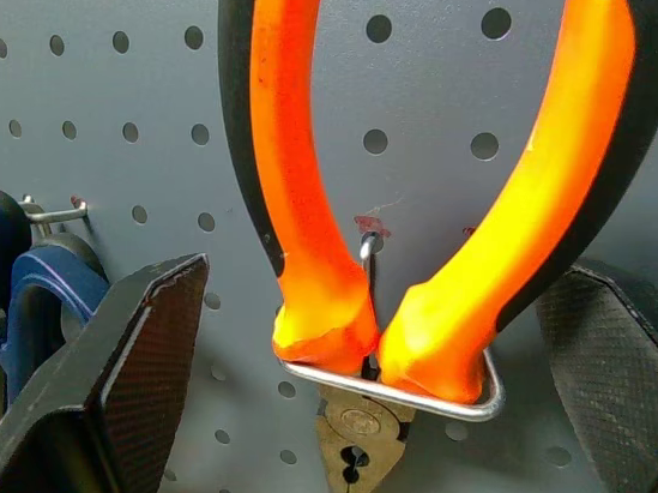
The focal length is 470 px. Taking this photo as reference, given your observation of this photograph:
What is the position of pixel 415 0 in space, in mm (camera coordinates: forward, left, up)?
(103, -19, 54)

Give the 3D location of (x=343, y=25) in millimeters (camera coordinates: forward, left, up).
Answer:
(110, -3, 52)

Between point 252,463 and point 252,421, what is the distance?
0.019 metres

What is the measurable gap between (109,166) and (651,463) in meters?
0.151

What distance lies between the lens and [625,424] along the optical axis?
71mm

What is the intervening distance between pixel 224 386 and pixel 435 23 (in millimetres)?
127

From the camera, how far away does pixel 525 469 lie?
127mm

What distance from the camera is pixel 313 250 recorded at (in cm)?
7.5

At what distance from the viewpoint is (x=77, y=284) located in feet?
0.409

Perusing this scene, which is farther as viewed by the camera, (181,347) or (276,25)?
(181,347)

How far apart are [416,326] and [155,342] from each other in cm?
4.2

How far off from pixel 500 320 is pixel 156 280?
0.057 metres

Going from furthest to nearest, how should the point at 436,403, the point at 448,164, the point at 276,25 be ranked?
1. the point at 448,164
2. the point at 436,403
3. the point at 276,25

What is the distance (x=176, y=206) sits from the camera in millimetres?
142

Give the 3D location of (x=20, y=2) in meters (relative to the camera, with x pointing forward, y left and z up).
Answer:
(0.139, 0.094, 0.074)

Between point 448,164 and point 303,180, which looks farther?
point 448,164

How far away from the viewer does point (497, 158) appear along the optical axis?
108mm

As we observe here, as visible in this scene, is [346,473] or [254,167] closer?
[254,167]

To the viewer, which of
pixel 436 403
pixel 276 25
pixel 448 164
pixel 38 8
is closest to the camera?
pixel 276 25

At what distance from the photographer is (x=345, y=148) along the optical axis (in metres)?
0.120

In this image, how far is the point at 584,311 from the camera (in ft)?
0.264

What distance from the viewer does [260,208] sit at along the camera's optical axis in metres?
0.070
